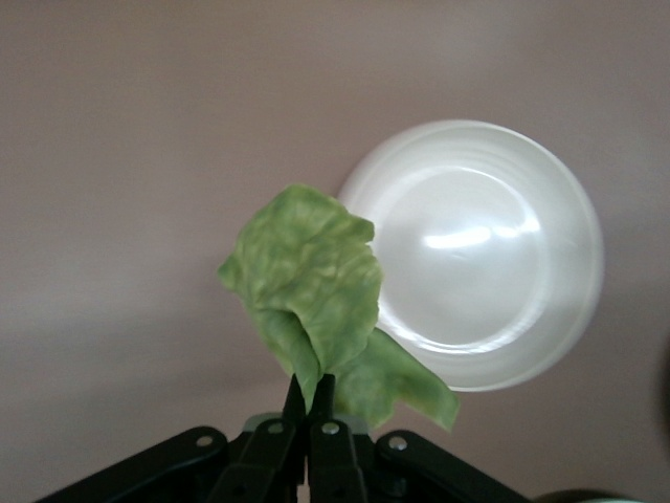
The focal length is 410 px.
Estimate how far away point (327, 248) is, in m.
0.14
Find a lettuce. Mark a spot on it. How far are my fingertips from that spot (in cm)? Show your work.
Where the fingertips would meet: pixel (312, 409), depth ≈ 16.4 cm
Lettuce: pixel (304, 271), depth ≈ 14.3 cm
Forward = object depth − fingertip depth = 14.3 − 16.4 = -2.1 cm
Right of the fingertips ≈ -0.2 cm
Down from the fingertips ≈ -5.7 cm
Distance = √(forward² + right² + down²) = √((-2.1)² + (-0.2)² + (-5.7)²) = 6.1 cm
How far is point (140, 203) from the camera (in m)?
0.31
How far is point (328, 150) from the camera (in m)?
0.32
